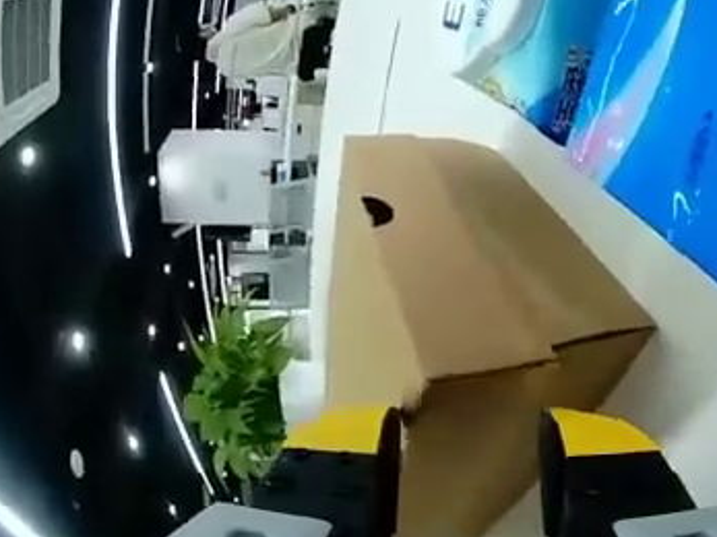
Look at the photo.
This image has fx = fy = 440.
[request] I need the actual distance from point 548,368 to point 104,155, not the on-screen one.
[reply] distance from point 548,368 to point 104,155 is roughly 4.34m
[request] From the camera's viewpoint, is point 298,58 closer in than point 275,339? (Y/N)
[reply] N
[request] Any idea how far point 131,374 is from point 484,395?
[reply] The direct distance between point 131,374 and point 484,395 works out to 4.81m.
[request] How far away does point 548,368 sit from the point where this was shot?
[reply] The distance between the camera and point 548,368 comes out to 0.12m.
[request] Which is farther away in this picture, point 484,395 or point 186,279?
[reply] Depth comparison of point 484,395 and point 186,279: the farther is point 186,279.
